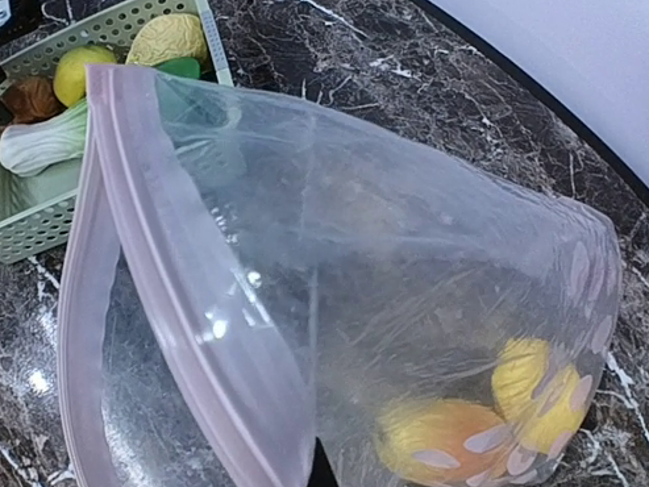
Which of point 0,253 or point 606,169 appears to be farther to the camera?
point 606,169

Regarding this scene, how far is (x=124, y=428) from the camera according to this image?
0.327 m

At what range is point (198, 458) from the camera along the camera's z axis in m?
0.318

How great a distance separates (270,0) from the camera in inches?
18.52

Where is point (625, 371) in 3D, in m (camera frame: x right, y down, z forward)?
(0.259, 0.111, 0.318)

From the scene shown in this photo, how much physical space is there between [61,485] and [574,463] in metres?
0.432

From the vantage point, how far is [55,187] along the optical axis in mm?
402

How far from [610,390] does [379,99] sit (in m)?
0.336

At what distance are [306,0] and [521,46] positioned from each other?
0.807 ft

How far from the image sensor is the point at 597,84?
36.4cm

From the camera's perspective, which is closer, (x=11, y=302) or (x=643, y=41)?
(x=643, y=41)

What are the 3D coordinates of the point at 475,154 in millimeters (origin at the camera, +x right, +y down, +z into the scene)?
(138, -79, 390)

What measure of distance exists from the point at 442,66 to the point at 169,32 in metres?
0.272

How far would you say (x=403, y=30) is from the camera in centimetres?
44.2

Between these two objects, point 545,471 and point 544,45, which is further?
point 544,45

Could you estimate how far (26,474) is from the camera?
312 mm

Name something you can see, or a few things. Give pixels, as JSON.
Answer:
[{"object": "pinkish zipper", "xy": [170, 304]}]

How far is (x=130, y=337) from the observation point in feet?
1.157
